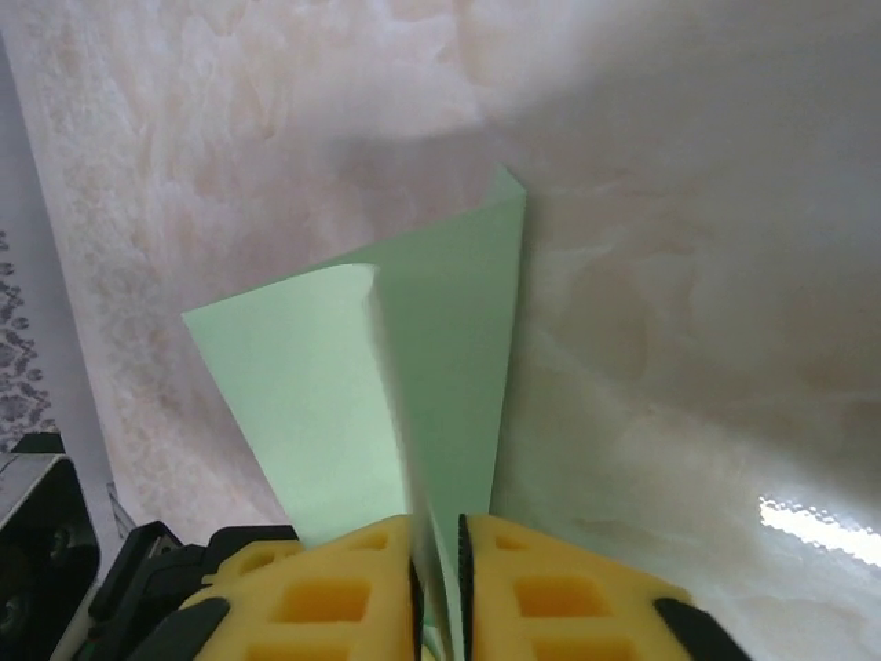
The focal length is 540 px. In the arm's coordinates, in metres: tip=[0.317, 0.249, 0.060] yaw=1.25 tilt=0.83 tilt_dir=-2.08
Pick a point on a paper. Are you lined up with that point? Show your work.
Paper: at (450, 265)
Going straight down, the gripper lands at: (598, 444)
Error right in the image ~ -0.025 m
Error up in the image ~ 0.041 m
Image right, in the arm's axes = (cos(yaw), sin(yaw)) = (cos(1.25), sin(1.25)) = (0.315, 0.949)
Image up, in the arm's axes = (-sin(yaw), cos(yaw)) = (-0.949, 0.315)
Move = error right * image right + error up * image up = -0.025 * (0.315, 0.949) + 0.041 * (-0.949, 0.315) = (-0.047, -0.011) m
New position = tip + move = (0.317, 0.249) + (-0.047, -0.011) = (0.270, 0.238) m
Length of the move = sqrt((-0.047)**2 + (-0.011)**2) = 0.048 m
Lined up (within 0.02 m)? 0.048 >= 0.02, so no
